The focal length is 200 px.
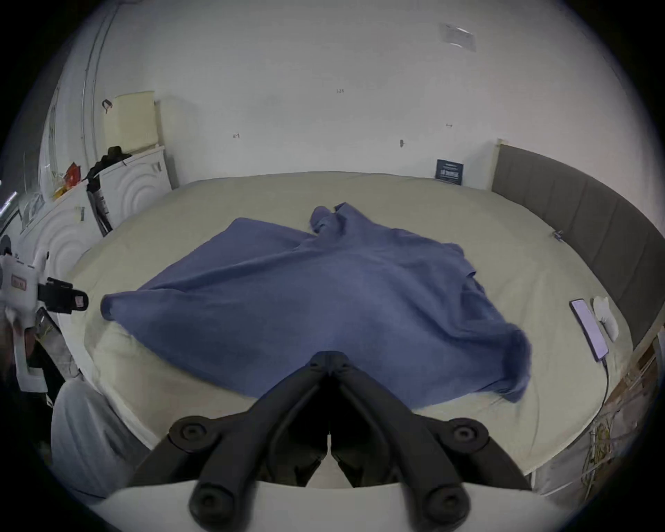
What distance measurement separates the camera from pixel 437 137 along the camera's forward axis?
83.0 cm

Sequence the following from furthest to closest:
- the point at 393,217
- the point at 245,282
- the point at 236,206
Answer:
1. the point at 236,206
2. the point at 393,217
3. the point at 245,282

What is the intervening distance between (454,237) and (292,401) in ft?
1.491

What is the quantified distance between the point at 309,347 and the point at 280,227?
0.272 metres

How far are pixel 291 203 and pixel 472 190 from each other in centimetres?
87.8

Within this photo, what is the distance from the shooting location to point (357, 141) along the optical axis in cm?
92.1

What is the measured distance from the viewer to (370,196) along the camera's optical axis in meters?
0.596

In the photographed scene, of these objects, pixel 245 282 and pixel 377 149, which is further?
pixel 377 149

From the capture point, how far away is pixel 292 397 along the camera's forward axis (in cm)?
6.5

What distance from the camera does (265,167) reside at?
105.5 centimetres

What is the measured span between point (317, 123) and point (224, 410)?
117.5cm

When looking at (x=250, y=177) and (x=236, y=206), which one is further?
(x=250, y=177)

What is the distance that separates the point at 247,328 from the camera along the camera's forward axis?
20.3 centimetres

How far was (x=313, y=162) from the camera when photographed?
1020 mm

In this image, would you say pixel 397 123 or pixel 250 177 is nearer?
pixel 397 123

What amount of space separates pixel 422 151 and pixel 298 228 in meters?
0.932

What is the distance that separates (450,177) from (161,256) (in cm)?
134.9

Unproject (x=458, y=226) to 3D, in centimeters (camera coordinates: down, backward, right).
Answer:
(-10.2, -43.5, 32.5)

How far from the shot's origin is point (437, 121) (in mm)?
777

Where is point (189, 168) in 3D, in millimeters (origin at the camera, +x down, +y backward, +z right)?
(-717, -1073, -1050)

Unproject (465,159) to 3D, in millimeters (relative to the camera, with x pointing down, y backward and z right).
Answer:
(-620, -865, 773)

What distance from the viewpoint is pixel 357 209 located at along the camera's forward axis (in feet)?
1.652

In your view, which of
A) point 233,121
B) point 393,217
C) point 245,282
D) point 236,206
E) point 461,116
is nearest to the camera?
point 245,282
